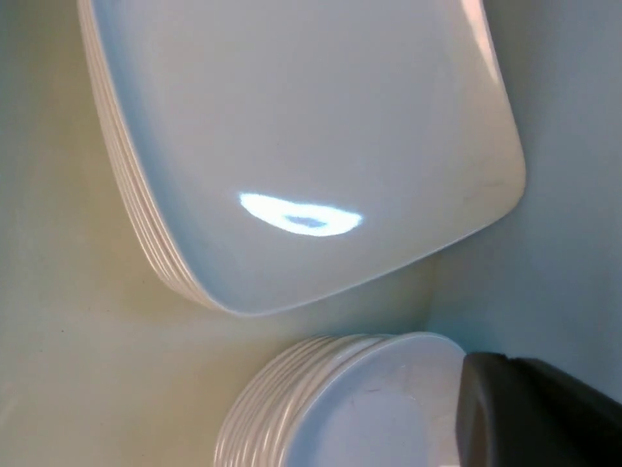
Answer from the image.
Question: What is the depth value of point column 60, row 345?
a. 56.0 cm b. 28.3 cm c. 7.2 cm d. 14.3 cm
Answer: b.

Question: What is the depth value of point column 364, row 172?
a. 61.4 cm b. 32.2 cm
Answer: b.

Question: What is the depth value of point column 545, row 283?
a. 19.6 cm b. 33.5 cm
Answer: b.

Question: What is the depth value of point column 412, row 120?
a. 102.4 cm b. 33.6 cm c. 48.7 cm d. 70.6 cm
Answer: b.

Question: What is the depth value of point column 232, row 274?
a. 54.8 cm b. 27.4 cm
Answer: b.

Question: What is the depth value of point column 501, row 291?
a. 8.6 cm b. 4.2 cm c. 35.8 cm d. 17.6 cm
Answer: c.

